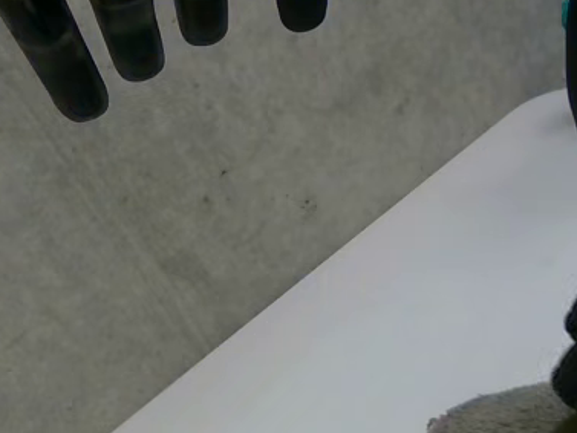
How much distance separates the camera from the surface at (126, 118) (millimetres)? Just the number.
682
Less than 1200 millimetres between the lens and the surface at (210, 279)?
yes
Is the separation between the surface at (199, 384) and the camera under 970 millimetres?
yes
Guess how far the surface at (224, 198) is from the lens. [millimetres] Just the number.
730
